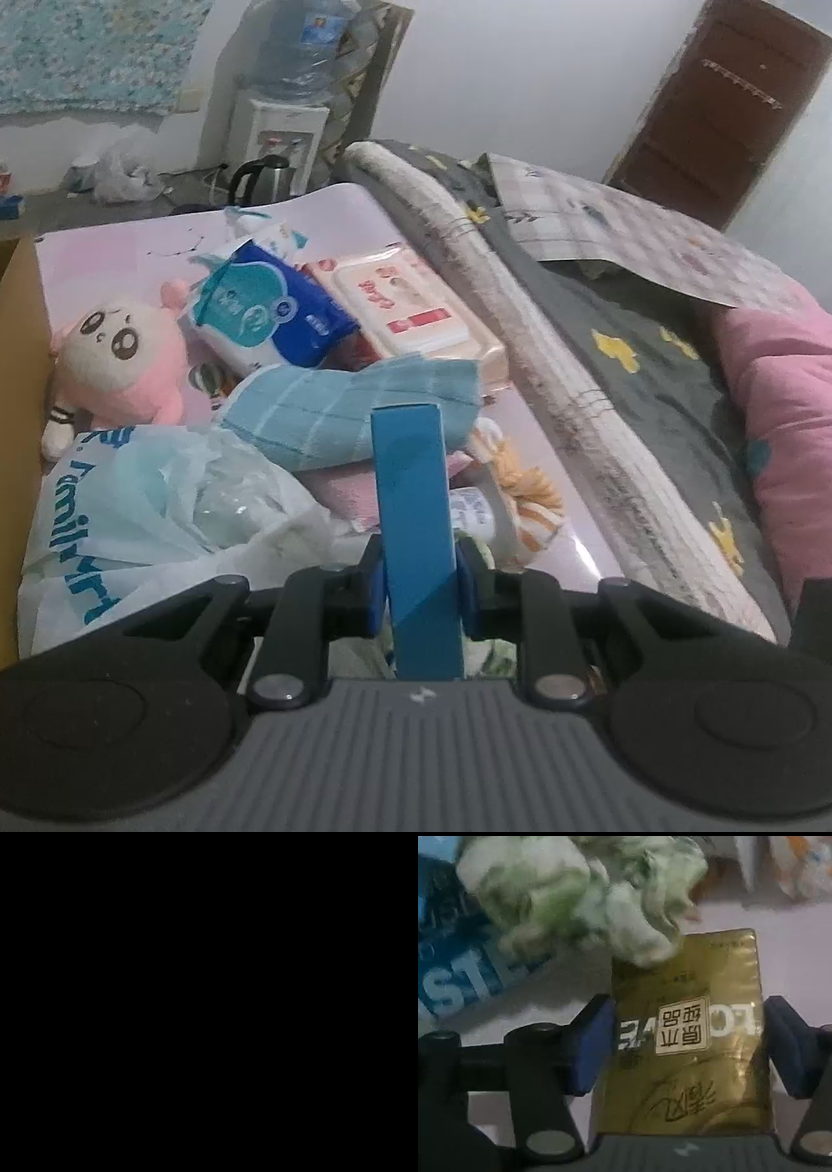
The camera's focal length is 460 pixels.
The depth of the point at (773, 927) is 0.179 m.
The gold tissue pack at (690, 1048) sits 0.119 m from the camera.
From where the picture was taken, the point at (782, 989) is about 0.168 m away.
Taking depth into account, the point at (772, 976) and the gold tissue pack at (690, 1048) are 0.069 m apart.
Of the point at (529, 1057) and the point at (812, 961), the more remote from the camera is the point at (812, 961).
